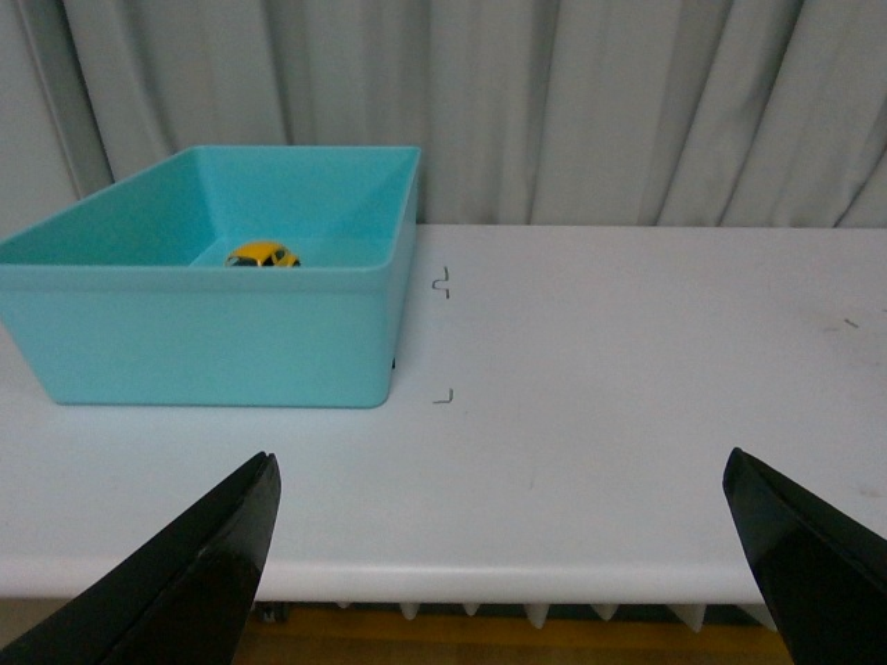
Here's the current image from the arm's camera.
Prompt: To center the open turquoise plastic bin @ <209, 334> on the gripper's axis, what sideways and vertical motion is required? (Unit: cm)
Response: left: 15.0 and down: 9.5

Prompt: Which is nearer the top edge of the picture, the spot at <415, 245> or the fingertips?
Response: the spot at <415, 245>

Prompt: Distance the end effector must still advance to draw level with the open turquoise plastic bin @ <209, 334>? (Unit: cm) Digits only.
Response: 21.6

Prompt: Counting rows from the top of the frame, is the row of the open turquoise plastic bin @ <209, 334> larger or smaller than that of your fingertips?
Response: smaller

